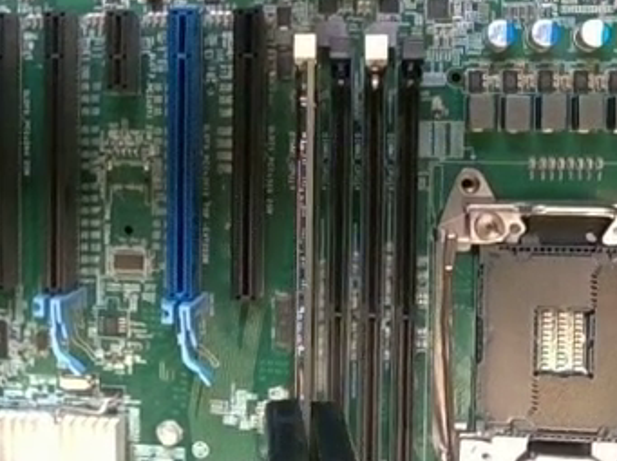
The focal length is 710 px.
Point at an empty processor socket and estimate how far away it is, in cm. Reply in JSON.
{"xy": [569, 328], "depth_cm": 21.4}
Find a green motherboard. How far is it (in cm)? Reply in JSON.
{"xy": [122, 201], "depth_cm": 23.4}
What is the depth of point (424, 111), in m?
0.220
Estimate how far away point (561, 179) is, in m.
0.215
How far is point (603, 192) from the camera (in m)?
0.213
